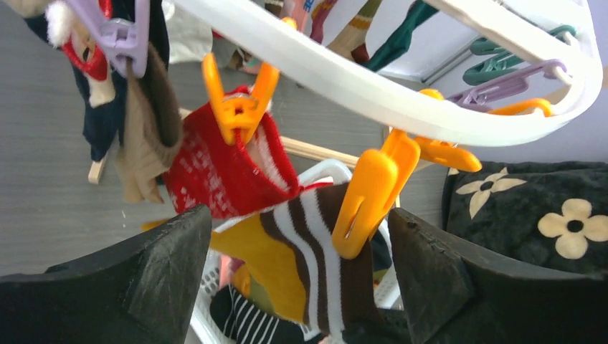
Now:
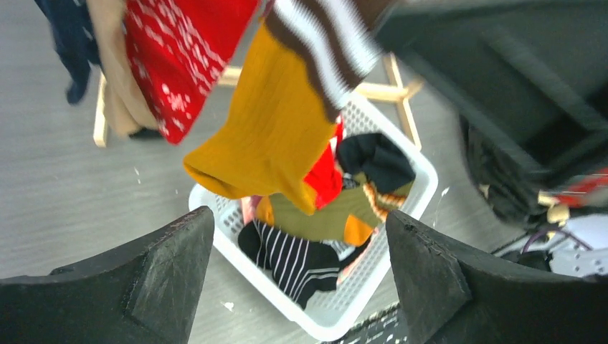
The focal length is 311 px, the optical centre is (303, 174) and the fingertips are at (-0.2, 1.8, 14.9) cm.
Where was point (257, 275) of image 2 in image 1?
out of view
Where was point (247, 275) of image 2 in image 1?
out of view
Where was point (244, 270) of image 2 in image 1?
[208, 341]
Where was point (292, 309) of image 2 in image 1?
out of view
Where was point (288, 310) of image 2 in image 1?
out of view
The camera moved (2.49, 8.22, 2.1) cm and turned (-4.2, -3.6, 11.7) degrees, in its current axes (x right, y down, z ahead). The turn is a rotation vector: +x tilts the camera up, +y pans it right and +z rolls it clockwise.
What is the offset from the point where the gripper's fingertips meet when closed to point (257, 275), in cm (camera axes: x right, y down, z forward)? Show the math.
Match in image 1: out of view, so can't triangulate
Depth by eye: about 37.0 cm
Right of the camera: about -5.6 cm
Down from the camera: about 12.1 cm
Offset = (right, down, depth) - fingertips = (-5.6, 12.1, 37.0) - (-0.2, 1.8, 14.9) = (-5.4, 10.3, 22.1) cm
Is that point where the fingertips would close? no
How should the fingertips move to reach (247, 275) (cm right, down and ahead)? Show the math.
Match in image 1: out of view, so can't triangulate
Depth by eye: about 36.9 cm
Right of the camera: about -6.8 cm
Down from the camera: about 12.1 cm
Offset = (right, down, depth) - fingertips = (-6.8, 12.1, 36.9) - (-0.2, 1.8, 14.9) = (-6.6, 10.3, 22.0) cm
Is that point where the fingertips would close? no
